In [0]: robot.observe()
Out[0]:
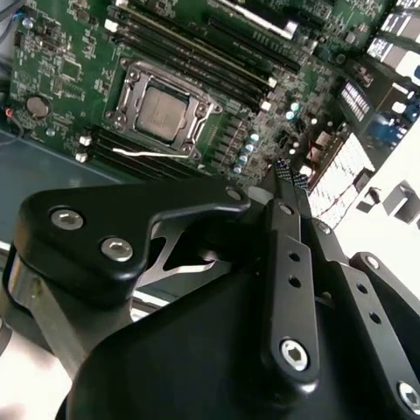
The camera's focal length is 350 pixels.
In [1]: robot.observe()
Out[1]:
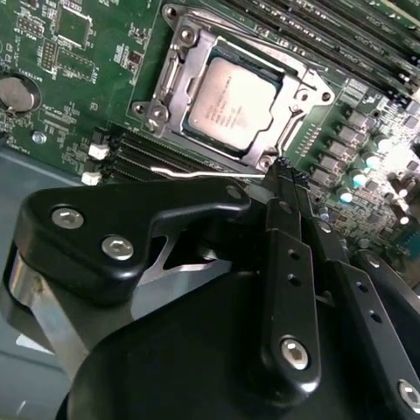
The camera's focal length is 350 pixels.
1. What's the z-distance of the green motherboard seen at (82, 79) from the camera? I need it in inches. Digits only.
7.8
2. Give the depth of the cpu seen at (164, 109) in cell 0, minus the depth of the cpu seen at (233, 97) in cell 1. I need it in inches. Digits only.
5.5
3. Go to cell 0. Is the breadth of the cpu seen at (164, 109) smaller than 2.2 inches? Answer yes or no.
yes
